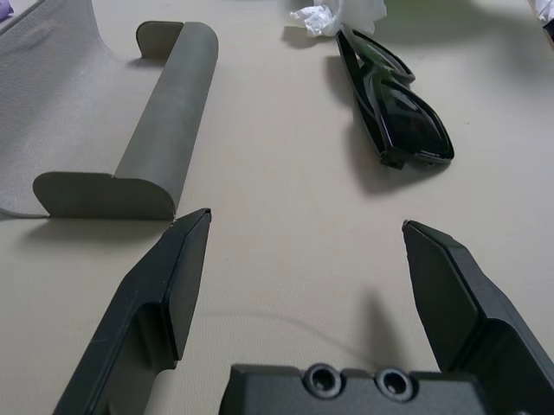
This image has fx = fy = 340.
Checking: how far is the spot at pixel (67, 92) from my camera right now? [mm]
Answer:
It's 208 millimeters away.
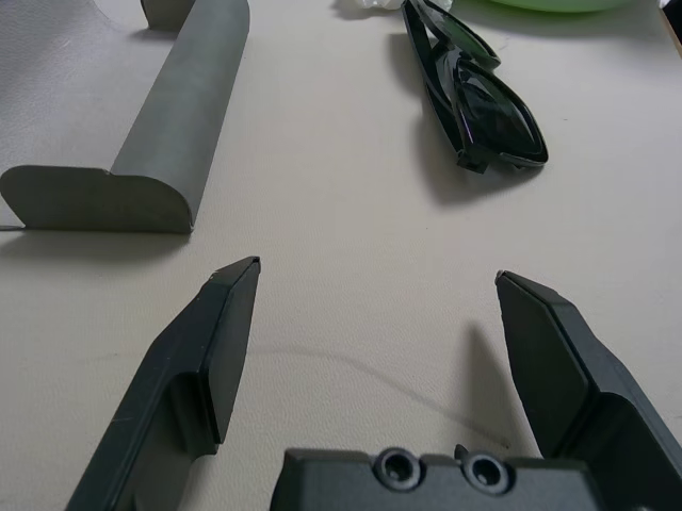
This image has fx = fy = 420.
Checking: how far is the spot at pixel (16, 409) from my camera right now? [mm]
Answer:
It's 112 millimeters away.
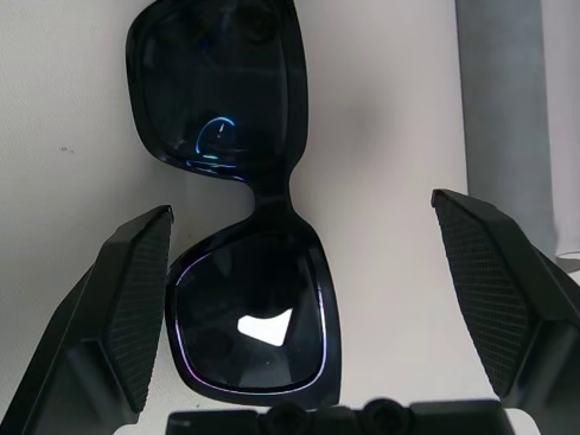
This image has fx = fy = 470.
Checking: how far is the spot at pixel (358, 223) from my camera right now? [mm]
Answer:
It's 188 millimeters away.
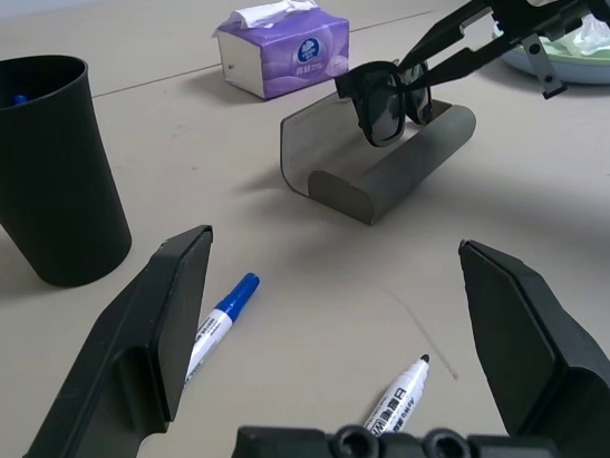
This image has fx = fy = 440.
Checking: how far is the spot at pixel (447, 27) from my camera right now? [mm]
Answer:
It's 298 millimeters away.
